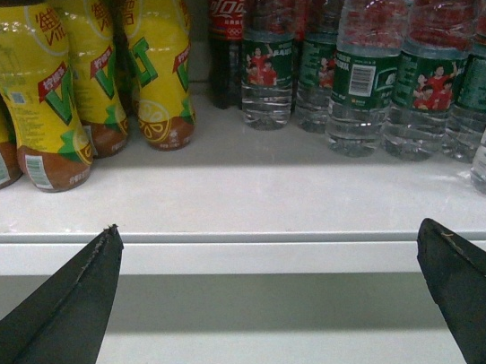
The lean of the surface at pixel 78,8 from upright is 26 deg.
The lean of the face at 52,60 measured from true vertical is 4 deg.
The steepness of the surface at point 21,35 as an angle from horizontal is 76 deg.
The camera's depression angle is 35 deg.
